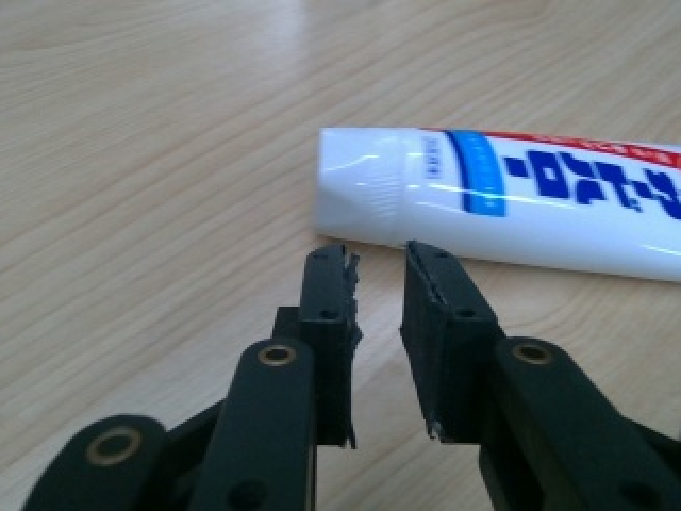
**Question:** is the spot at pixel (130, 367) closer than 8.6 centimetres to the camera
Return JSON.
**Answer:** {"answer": false}

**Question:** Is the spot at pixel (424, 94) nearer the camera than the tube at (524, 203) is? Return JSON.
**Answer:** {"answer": false}

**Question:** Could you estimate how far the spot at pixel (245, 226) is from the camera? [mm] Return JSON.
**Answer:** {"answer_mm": 172}

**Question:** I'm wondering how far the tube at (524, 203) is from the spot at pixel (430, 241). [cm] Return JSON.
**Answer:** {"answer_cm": 3.1}

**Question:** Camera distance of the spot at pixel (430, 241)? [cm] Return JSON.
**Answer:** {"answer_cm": 14.9}

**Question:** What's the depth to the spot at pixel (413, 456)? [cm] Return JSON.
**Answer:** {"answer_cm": 13.5}

